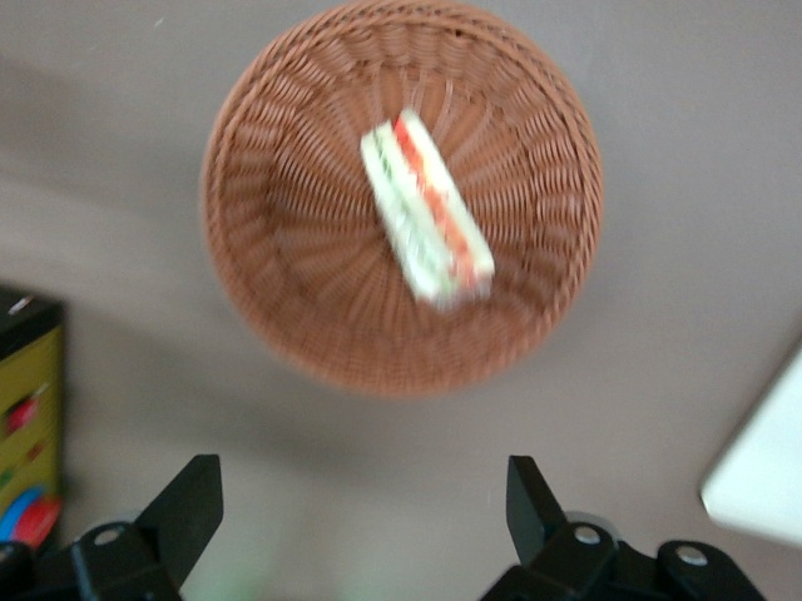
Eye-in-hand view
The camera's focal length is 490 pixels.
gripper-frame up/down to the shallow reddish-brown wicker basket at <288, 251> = up 6 cm
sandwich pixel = <426, 207>
